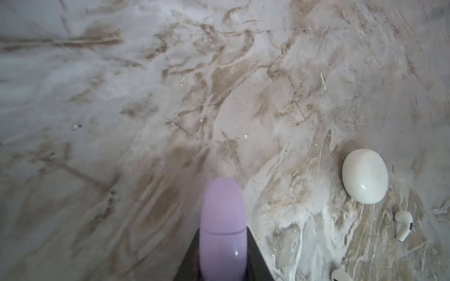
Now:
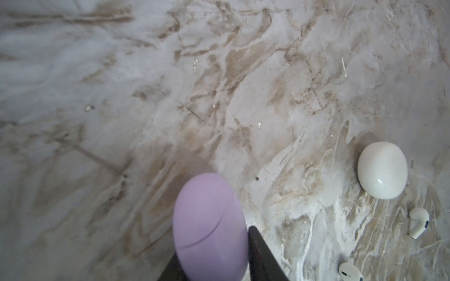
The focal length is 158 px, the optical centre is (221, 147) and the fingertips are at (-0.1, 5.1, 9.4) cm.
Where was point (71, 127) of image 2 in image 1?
[57, 146]
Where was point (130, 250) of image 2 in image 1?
[117, 270]
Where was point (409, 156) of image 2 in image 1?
[389, 161]
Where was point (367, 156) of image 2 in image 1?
[350, 162]
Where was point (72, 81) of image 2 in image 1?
[60, 101]
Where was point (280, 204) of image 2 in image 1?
[269, 214]
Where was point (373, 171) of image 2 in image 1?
[356, 177]
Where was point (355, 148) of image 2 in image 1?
[338, 156]
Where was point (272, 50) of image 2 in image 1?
[255, 67]
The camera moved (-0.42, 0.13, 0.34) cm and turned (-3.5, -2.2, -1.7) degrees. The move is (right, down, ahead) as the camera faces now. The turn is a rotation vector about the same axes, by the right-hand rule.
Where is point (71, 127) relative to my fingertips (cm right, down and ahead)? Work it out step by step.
In image 1: (57, 146)
Lens distortion: small
Without the rotation = (57, 146) rotated by (3.5, 2.2, 1.7) degrees = (69, 132)
Disparity in y = 132 − 127 = 5 px, too small to triangulate
Depth ≈ 8.0 cm
Right of the camera = (x − centre x) × depth ÷ focal length = (71 − 221) × 8.0 ÷ 158 = -7.6 cm
Down from the camera = (y − centre y) × depth ÷ focal length = (127 − 147) × 8.0 ÷ 158 = -1.0 cm
From the fingertips = (right, down, depth) − fingertips = (-7.6, -1.0, 8.0) − (-0.1, 5.1, 9.4) = (-7.5, -6.1, -1.4) cm
Is that point where the fingertips would close? no
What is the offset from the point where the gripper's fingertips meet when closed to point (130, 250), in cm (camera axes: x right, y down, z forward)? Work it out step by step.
In image 1: (117, 270)
Lens distortion: small
Without the rotation = (117, 270) rotated by (3.5, 2.2, 1.7) degrees = (126, 250)
Disparity in x = 126 − 130 = -4 px, too small to triangulate
Depth ≈ 8.6 cm
Right of the camera ≈ -5.0 cm
Down from the camera ≈ 5.2 cm
From the fingertips = (right, down, depth) − fingertips = (-5.0, 5.2, 8.6) − (-0.1, 5.1, 9.4) = (-4.9, 0.1, -0.8) cm
Is that point where the fingertips would close? maybe
